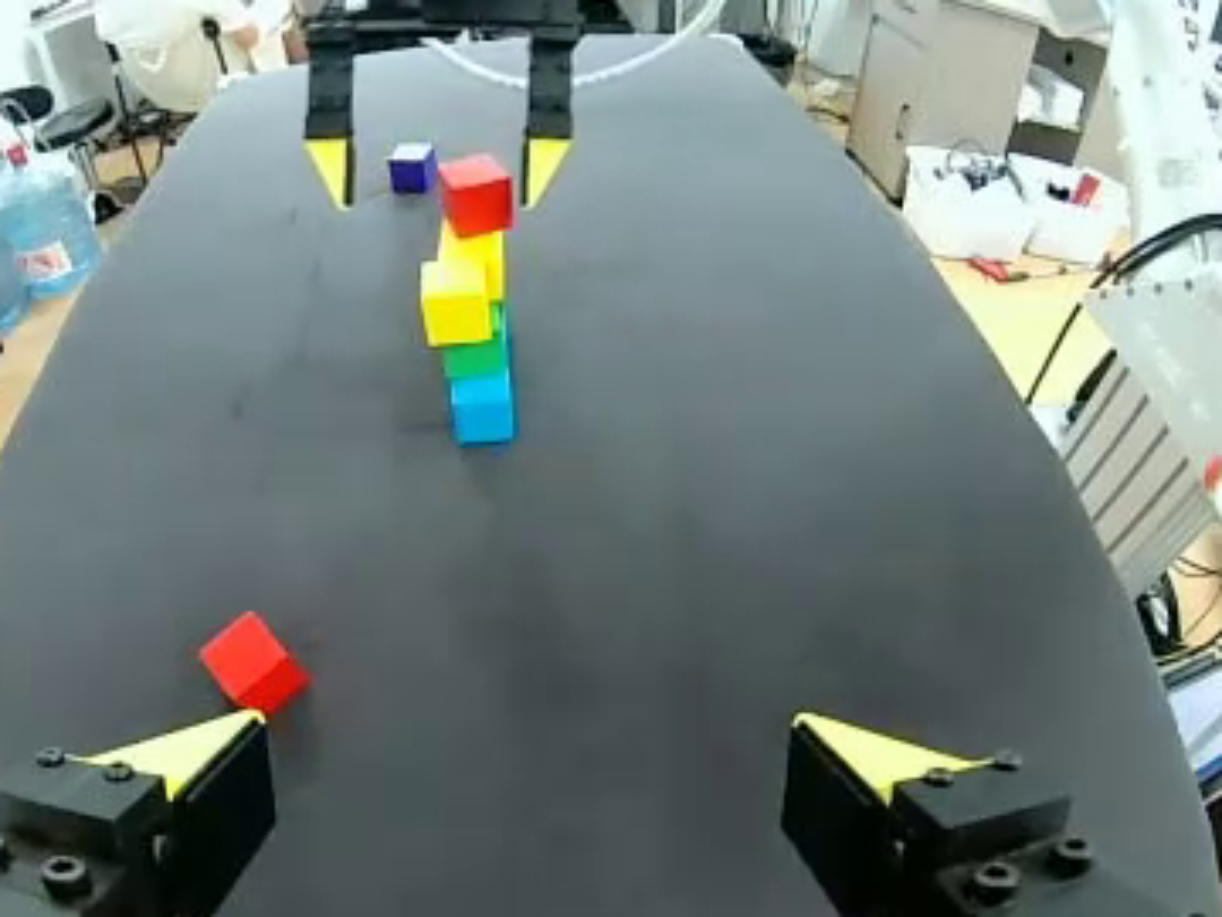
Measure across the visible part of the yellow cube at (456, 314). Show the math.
Actual size: about 4.2 cm
Edges: (456, 259), (456, 344)
Apparent size = 344 - 259 = 85 px
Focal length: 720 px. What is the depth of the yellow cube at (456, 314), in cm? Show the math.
Distance = focal length * actual size / apparent size = 720 * 4.2 / 85 = 35.6 cm
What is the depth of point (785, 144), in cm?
60.7
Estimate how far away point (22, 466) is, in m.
0.38
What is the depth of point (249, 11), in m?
1.71
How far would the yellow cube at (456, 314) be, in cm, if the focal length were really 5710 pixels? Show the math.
Distance = focal length * actual size / apparent size = 5710 * 4.2 / 85 = 282.1 cm
